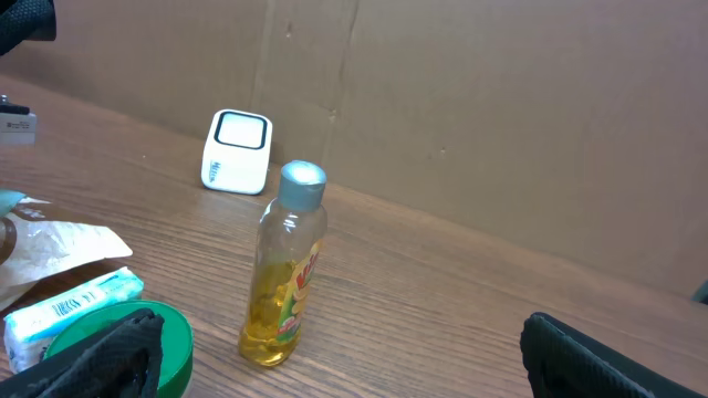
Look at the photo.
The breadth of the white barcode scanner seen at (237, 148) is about 86 mm.
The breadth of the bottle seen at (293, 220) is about 40 mm.
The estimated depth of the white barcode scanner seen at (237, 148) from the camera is 510 mm.
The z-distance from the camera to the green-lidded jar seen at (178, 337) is 194 mm.
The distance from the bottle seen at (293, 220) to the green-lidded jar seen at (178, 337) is 94 mm.
